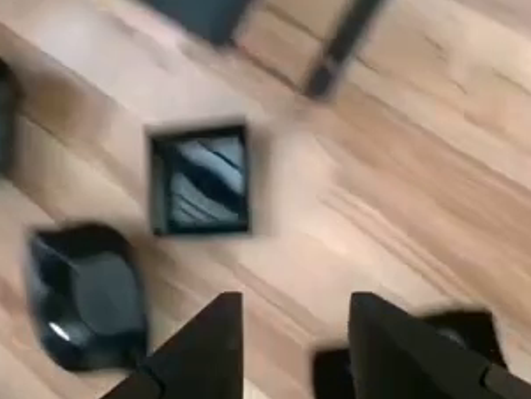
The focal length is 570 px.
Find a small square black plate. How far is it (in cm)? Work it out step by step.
Pixel: (200, 156)
Endpoints: (200, 129), (200, 233)
Size in pixels = 233 - 129 = 104 px
Real size ≈ 5.8 cm
Depth = focal length × real size / size in pixels = 570 × 5.8 / 104 = 31.8 cm
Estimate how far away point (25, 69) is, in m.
0.377
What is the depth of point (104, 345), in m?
0.335
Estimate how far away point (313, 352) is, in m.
0.302
